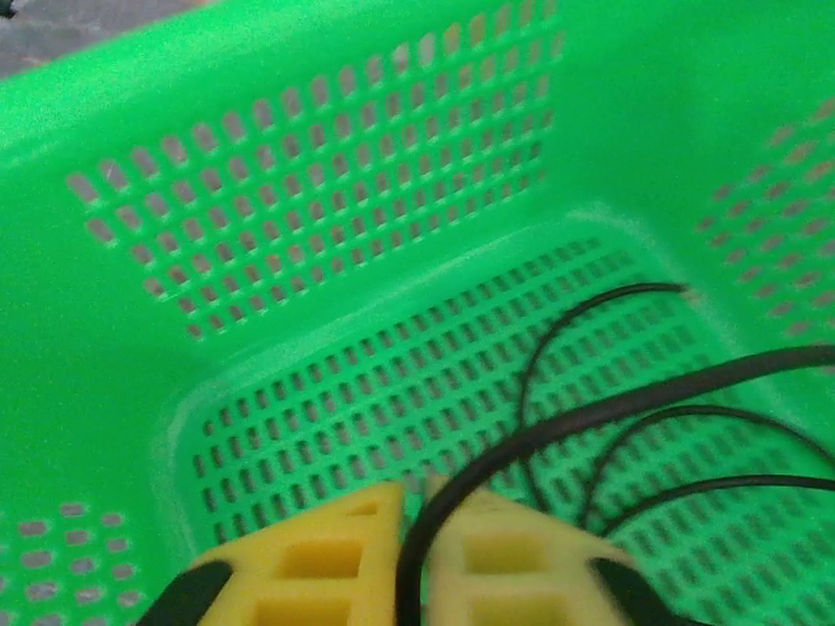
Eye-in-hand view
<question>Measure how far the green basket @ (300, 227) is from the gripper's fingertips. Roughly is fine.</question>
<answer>Looks like 9 cm.</answer>
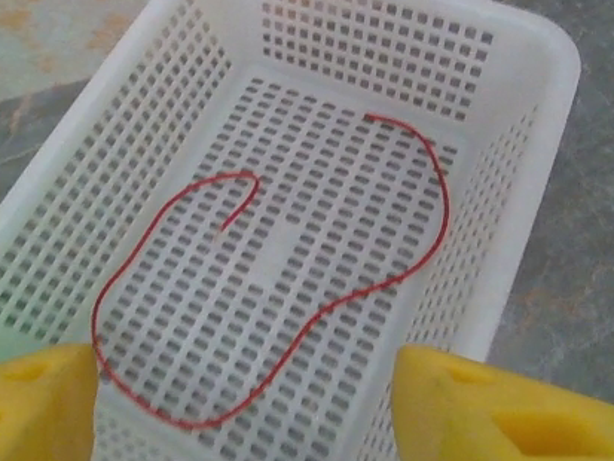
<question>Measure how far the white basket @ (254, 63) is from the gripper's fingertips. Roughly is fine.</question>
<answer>Looks like 40 cm.</answer>
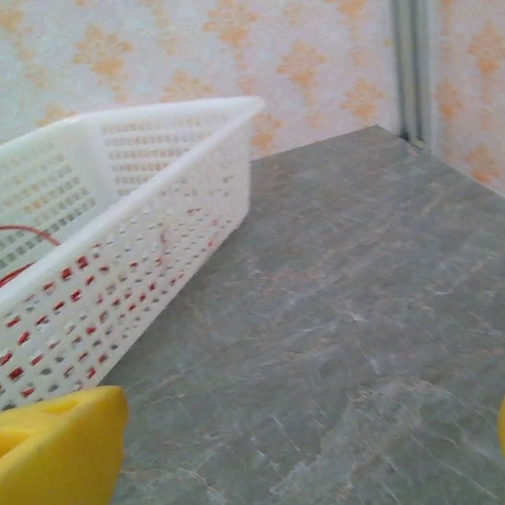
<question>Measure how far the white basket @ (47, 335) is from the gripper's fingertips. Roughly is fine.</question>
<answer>Looks like 17 cm.</answer>
